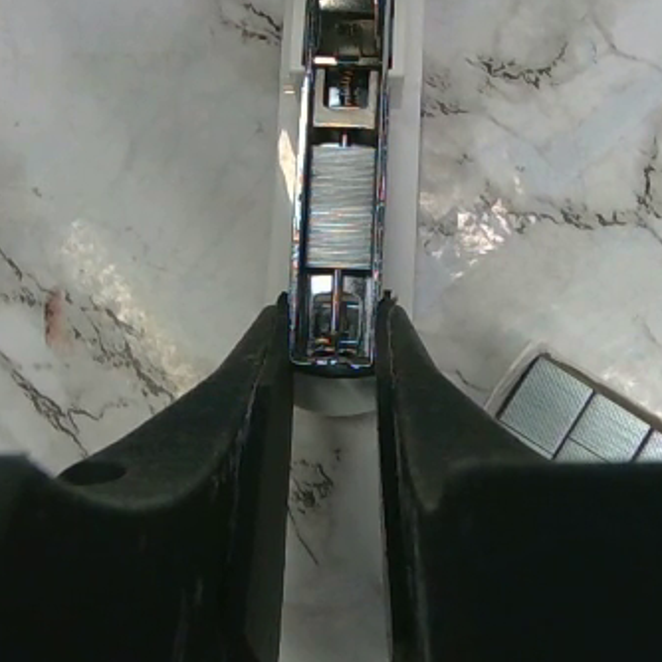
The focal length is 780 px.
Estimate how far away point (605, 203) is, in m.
0.163
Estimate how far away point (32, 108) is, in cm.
17.9
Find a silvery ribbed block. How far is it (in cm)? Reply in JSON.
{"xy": [335, 213], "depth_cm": 14.1}
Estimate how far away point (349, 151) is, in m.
0.142
